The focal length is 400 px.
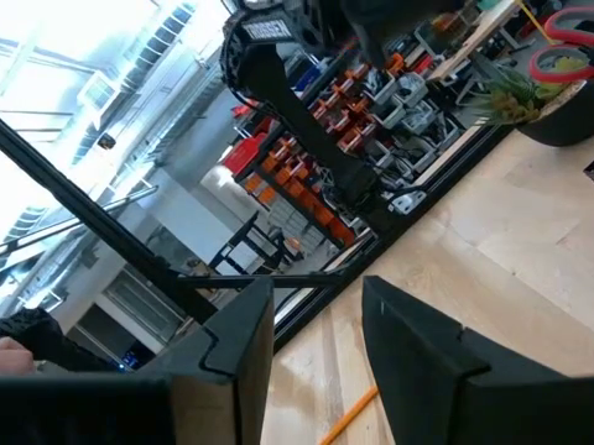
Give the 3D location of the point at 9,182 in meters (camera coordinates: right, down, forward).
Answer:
(-2.775, -0.388, 3.673)

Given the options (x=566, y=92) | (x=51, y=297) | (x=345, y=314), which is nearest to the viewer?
(x=566, y=92)

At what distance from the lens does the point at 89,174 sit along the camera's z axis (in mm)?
4439

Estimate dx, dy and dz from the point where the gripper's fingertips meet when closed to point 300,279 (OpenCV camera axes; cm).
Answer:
(0.0, 8.5, 61.7)

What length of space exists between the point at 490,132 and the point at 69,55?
151.90 inches

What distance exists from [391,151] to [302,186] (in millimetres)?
678

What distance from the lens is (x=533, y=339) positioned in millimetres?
328

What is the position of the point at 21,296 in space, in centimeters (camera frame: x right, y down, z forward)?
(-307.1, 82.0, 425.2)

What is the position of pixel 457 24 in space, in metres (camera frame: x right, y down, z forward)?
(0.936, -1.165, 2.388)

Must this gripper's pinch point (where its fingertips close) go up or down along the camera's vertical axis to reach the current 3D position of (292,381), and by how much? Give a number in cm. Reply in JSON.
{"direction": "down", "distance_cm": 22.8}

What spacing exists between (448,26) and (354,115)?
0.849 m

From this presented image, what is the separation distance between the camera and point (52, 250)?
14.059 ft

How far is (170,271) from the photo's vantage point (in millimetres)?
734

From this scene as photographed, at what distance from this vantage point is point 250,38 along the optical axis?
0.484m

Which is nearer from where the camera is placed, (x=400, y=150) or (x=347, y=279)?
(x=347, y=279)

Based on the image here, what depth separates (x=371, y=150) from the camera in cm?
225.0

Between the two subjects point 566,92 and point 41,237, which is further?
point 41,237

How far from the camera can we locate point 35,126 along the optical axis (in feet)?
11.965

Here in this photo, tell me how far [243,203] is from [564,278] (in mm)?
4533

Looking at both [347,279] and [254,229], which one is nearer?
[347,279]

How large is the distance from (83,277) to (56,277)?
301 millimetres

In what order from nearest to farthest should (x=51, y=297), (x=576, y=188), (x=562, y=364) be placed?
(x=562, y=364) < (x=576, y=188) < (x=51, y=297)

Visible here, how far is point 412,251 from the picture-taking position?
2.059ft

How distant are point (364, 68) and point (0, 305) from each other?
4.544 m

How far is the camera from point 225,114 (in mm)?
4748

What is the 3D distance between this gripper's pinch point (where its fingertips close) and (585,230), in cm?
36.6

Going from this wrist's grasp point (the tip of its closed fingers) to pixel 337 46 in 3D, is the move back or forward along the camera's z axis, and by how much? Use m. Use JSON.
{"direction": "forward", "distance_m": 0.253}
